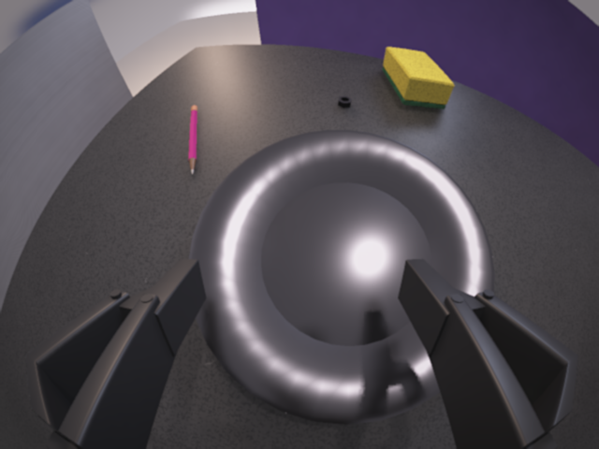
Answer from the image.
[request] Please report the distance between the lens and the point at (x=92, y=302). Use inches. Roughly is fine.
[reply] 5 inches
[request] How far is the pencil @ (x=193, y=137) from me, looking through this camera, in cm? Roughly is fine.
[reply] 20 centimeters
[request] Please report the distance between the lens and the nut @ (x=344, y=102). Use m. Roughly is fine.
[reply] 0.22 meters
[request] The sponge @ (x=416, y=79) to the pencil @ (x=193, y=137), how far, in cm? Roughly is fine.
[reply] 23 centimeters
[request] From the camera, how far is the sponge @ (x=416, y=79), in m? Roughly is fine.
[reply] 0.20 meters
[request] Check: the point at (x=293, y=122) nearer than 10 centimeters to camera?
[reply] no
